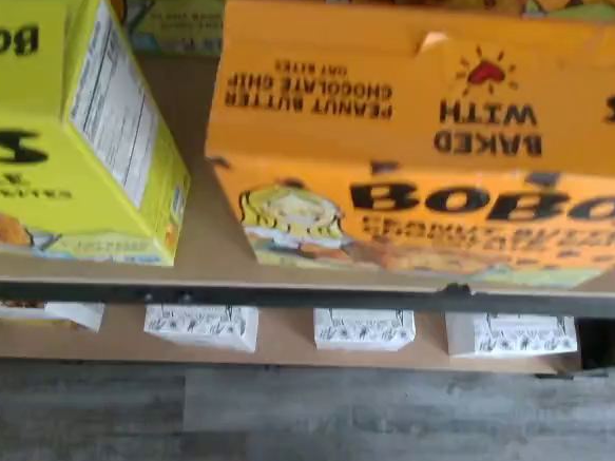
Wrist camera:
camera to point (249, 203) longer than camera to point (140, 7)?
Nope
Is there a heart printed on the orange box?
Yes, a red heart.
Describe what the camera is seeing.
The camera looks at shelves holding packaged food, with a large orange box and a yellow-green box on the upper shelf. Several small white boxes with dark printed patterns sit on the shelf below. A grey wood-look floor is visible at the bottom of the photo.
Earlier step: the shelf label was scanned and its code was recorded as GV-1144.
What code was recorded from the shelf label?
GV-1144
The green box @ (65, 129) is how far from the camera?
I'd estimate 7 in.
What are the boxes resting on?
Brown shelves with a dark front edge.
